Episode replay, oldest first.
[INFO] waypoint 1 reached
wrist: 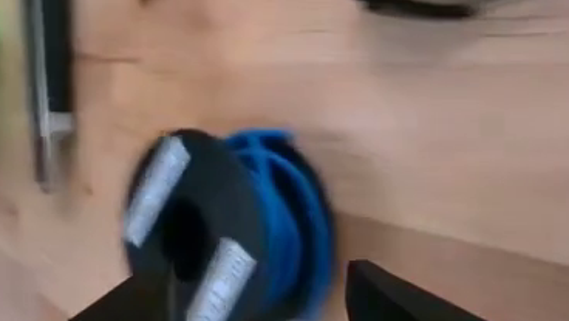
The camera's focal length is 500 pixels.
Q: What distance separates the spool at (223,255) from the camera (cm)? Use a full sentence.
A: In camera coordinates, the spool at (223,255) has a depth of 14cm.
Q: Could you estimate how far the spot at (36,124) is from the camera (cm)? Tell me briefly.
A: The depth of the spot at (36,124) is 25cm.
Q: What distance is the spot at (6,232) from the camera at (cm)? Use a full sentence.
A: The camera sees the spot at (6,232) at a depth of 32cm.
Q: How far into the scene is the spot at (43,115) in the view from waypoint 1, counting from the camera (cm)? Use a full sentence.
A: The spot at (43,115) in the view from waypoint 1 has a depth from the camera of 24cm.
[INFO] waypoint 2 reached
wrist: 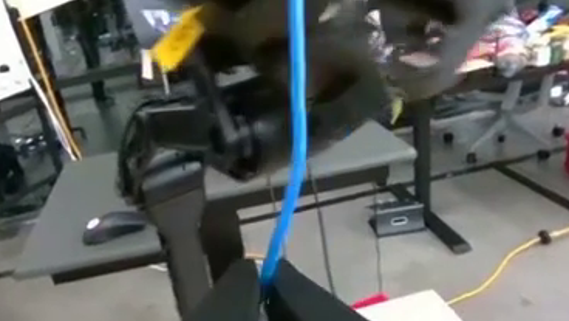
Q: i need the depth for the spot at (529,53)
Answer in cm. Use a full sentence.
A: From where the picture was taken, the spot at (529,53) is about 215cm away.
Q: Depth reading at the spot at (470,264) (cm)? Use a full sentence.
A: From the viewpoint of this photo, the spot at (470,264) is 228cm away.
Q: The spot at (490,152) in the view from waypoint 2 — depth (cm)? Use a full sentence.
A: In camera coordinates, the spot at (490,152) in the view from waypoint 2 has a depth of 330cm.
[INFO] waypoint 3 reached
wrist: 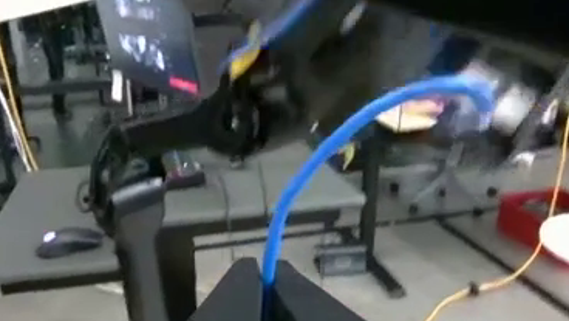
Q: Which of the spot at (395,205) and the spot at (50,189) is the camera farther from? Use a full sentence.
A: As for the spot at (395,205) and the spot at (50,189), the farther away is the spot at (395,205).
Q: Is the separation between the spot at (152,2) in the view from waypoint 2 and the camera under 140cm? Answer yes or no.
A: yes
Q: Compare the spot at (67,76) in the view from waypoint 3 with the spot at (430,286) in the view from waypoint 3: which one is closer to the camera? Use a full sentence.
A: Checking the spot at (67,76) in the view from waypoint 3 against the spot at (430,286) in the view from waypoint 3, the one with less depth is the spot at (430,286) in the view from waypoint 3.
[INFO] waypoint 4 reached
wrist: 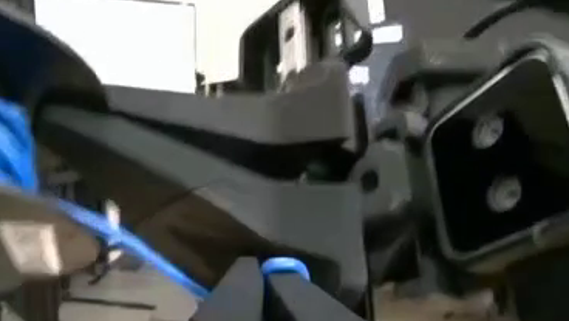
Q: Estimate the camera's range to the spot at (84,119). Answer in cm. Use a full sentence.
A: The photo places the spot at (84,119) at a depth of 10cm.
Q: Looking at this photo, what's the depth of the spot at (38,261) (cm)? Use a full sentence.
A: The spot at (38,261) has a depth from the camera of 10cm.
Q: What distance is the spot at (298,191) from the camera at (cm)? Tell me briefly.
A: Measured from the camera, the spot at (298,191) is 13cm away.
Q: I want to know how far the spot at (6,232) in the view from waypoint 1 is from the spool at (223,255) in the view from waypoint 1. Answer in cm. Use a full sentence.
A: The spot at (6,232) in the view from waypoint 1 and the spool at (223,255) in the view from waypoint 1 are 25cm apart.
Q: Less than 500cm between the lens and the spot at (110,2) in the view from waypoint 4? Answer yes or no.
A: yes
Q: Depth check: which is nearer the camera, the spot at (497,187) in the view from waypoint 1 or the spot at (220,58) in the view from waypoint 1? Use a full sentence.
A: Comparing the spot at (497,187) in the view from waypoint 1 with the spot at (220,58) in the view from waypoint 1, the nearer to the camera is the spot at (497,187) in the view from waypoint 1.
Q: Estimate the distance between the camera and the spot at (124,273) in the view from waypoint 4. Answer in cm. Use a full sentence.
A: From where the picture was taken, the spot at (124,273) in the view from waypoint 4 is about 326cm away.
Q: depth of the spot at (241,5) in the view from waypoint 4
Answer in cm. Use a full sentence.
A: The range from the camera to the spot at (241,5) in the view from waypoint 4 is 325cm.
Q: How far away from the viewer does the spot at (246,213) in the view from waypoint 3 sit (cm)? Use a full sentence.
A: The range from the camera to the spot at (246,213) in the view from waypoint 3 is 94cm.
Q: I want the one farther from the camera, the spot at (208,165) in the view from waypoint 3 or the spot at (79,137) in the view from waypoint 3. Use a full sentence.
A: Looking at the spot at (208,165) in the view from waypoint 3 and the spot at (79,137) in the view from waypoint 3, the one further back is the spot at (79,137) in the view from waypoint 3.
